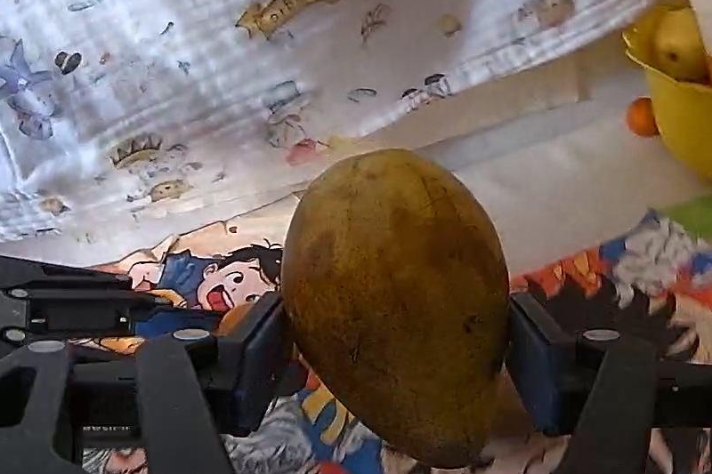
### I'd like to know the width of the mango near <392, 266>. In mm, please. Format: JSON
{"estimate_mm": 45}

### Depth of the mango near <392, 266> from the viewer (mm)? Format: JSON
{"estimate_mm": 123}

